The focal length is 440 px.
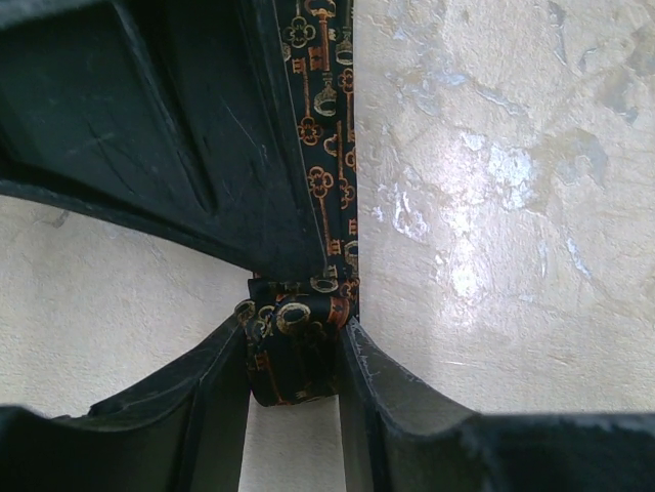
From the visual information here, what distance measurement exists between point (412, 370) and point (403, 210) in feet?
0.19

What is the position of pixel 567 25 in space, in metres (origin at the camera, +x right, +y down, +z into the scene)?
(0.095, -0.088, 0.177)

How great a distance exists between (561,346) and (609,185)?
65mm

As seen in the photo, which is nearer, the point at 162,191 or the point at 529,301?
the point at 162,191

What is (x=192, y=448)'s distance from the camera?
7.7 cm

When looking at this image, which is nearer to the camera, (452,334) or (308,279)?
(308,279)

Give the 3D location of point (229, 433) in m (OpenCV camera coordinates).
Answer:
(-0.024, 0.047, 0.109)

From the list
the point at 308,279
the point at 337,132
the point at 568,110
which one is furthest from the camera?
the point at 568,110

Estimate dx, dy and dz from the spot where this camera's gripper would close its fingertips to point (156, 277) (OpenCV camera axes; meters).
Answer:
(-0.052, -0.014, 0.012)

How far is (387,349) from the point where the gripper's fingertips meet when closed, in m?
0.04

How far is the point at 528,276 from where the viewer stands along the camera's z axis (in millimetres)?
166

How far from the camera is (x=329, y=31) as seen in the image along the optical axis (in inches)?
6.03

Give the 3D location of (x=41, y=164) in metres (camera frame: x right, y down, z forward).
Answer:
(-0.056, -0.016, 0.085)

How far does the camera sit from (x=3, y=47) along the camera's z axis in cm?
7.4

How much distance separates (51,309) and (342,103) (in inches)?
5.04

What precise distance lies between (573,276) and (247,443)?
0.14 meters

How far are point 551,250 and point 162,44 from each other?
14.9cm

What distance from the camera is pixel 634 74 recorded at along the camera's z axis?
0.576 feet

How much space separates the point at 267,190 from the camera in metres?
0.11

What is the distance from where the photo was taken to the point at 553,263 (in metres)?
0.17

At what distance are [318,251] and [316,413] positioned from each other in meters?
0.07

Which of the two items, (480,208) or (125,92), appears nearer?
(125,92)

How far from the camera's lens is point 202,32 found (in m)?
0.08

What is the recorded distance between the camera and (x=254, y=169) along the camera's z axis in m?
0.10

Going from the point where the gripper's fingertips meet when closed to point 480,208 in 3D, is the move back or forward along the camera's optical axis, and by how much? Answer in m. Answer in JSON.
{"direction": "forward", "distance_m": 0.020}

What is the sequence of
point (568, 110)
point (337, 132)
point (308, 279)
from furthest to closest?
point (568, 110)
point (337, 132)
point (308, 279)

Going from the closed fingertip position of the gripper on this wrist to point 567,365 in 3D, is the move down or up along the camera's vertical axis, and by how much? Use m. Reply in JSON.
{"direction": "down", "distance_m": 0.019}
